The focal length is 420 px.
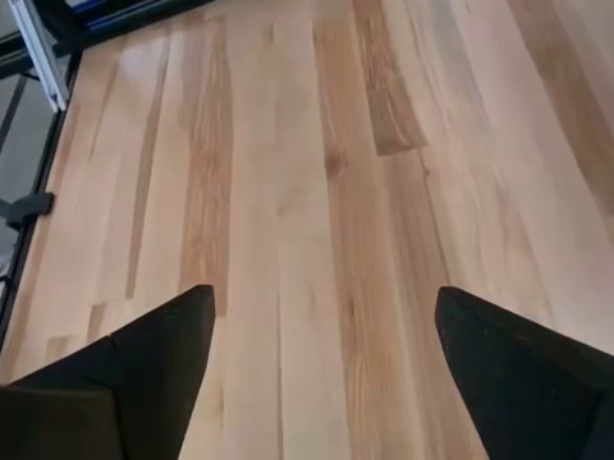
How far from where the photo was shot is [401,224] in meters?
0.308

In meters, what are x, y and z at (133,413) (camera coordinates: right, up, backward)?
(-0.027, -0.028, -0.062)

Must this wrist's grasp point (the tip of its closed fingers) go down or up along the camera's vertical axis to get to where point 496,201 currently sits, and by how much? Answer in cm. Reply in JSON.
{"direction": "up", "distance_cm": 3.9}

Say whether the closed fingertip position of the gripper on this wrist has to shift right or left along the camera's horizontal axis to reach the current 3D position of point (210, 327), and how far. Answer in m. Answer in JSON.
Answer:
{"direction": "left", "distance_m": 0.029}

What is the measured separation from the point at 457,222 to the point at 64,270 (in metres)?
0.353

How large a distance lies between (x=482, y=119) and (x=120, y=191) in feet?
1.109

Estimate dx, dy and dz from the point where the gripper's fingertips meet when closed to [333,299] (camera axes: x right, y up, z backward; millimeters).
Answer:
(13, -31, -188)

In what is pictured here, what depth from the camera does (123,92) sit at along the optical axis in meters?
0.483

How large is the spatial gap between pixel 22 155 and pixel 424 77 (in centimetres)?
47.2

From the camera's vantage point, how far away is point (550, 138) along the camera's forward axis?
30.3 centimetres

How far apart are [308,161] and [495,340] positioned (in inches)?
11.39

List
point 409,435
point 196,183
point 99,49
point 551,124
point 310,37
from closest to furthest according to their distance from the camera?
point 409,435, point 551,124, point 196,183, point 310,37, point 99,49

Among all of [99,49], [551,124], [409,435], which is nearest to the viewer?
[409,435]

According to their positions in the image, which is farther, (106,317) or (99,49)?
(99,49)

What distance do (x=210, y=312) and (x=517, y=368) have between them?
0.067 m

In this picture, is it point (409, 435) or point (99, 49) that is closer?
point (409, 435)

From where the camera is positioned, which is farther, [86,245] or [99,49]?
[99,49]

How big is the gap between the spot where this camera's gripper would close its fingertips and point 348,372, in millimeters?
180

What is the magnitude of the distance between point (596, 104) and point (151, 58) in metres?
0.455

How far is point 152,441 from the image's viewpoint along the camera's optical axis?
0.228 feet

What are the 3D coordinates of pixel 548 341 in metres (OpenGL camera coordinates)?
(0.043, -0.020, -0.075)

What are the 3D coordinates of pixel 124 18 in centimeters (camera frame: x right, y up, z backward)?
(-23.8, 27.5, -52.6)

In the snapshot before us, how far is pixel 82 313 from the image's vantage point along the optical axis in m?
0.356

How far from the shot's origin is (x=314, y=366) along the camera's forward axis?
0.280 m

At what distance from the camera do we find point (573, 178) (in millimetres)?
286

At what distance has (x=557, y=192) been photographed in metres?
0.285

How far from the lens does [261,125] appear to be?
0.392 metres
